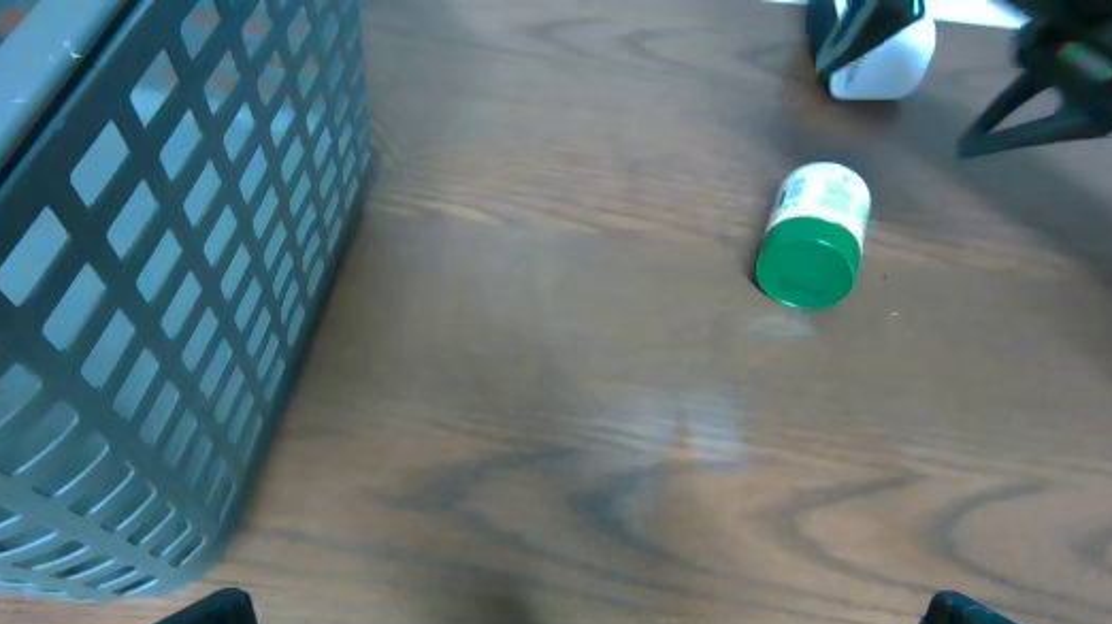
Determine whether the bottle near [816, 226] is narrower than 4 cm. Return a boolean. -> False
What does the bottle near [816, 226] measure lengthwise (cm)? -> Approx. 10.3 cm
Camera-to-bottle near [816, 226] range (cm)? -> Approx. 45.0 cm
